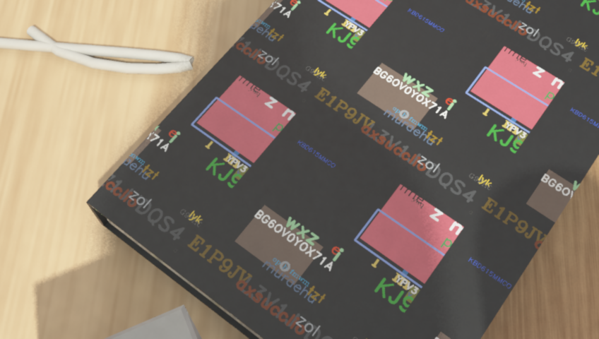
**Question:** Looking at this photo, what's the depth of the spot at pixel [224, 315]?
**Answer:** 24.2cm, roughly.

**Question:** Given the spot at pixel [431, 226] and the spot at pixel [198, 37], return the one farther from the camera.
**Answer:** The spot at pixel [198, 37] is the farther one.

**Question:** Quick one: depth of the spot at pixel [377, 64]?
**Answer:** It's about 25.7cm away.

**Question:** Depth estimate for the spot at pixel [357, 304], please.
**Answer:** The camera is 22.3cm from the spot at pixel [357, 304].

**Question:** Give me the depth of the spot at pixel [282, 102].
**Answer:** Close to 25.0cm.

**Question:** I'd like the distance from the camera to the spot at pixel [436, 320].
**Answer:** 22.2cm or so.

**Question:** Taking depth into account, what's the distance between the spot at pixel [198, 37] and the spot at pixel [377, 64]?
**Answer:** Approximately 7.4cm.

**Question:** Estimate the real-world distance between the spot at pixel [436, 320] and the spot at pixel [431, 226].
**Answer:** Roughly 3.0cm.

